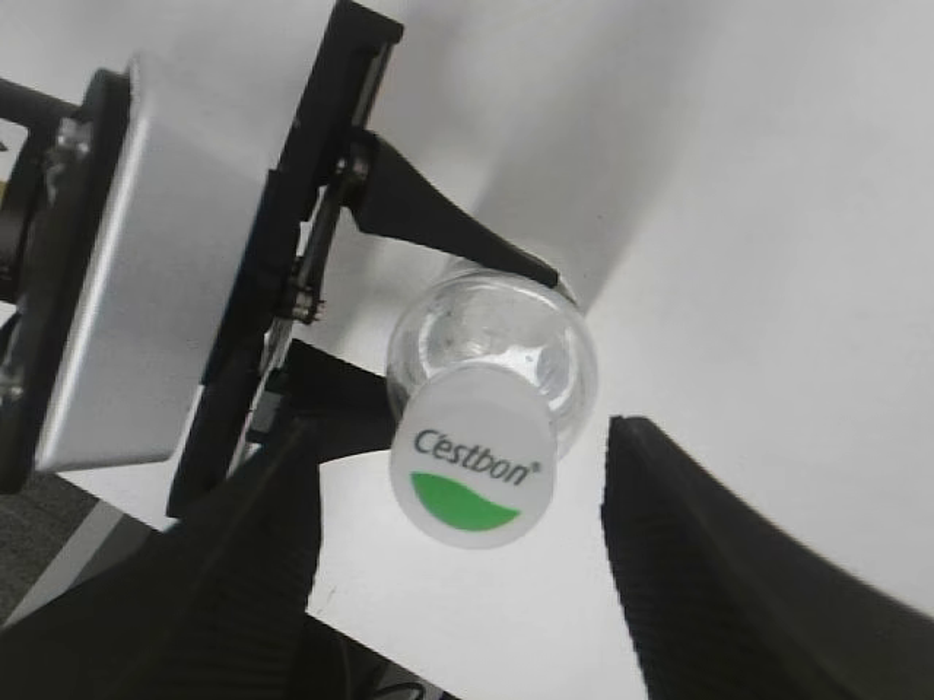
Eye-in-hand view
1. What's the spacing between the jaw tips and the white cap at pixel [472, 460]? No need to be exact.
2 cm
